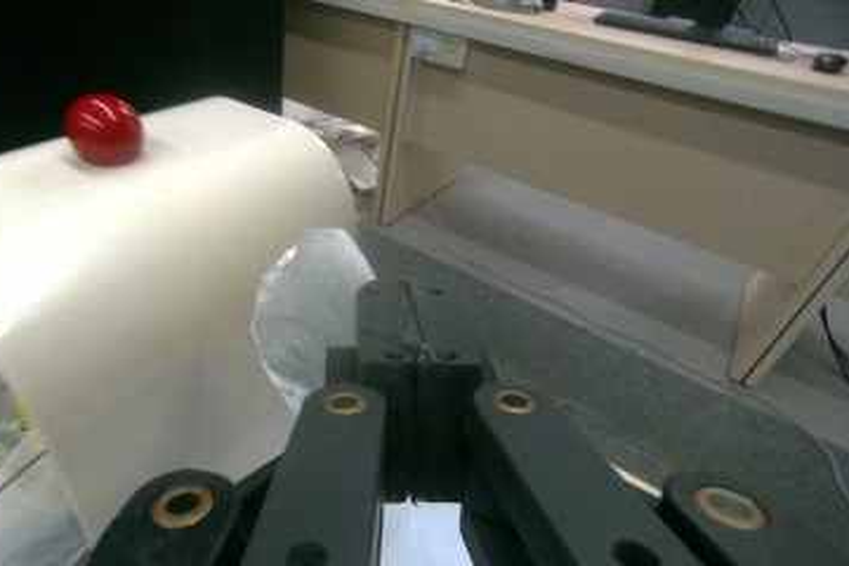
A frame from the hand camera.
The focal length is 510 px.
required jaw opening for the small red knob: 2.5 centimeters
